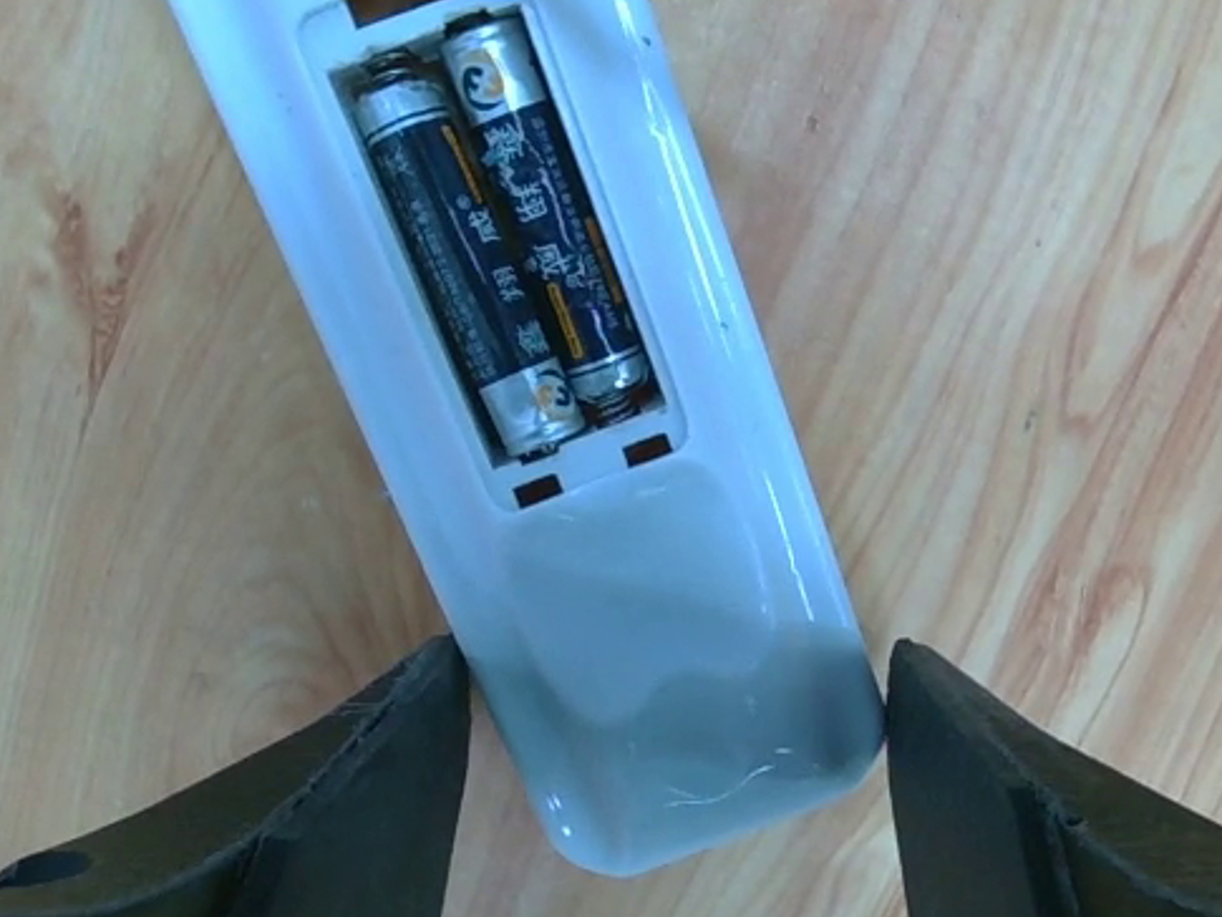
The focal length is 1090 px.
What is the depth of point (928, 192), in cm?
14.3
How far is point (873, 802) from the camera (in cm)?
16.6
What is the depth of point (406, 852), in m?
0.11
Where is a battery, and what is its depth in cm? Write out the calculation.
Pixel: (522, 147)
Endpoints: (473, 16), (625, 417)
Span in the image = sqrt((625 - 473)^2 + (417 - 16)^2) = 429 px
Real span ≈ 4.6 cm
Distance = focal length * real span / span in the image = 1090 * 4.6 / 429 = 11.7 cm
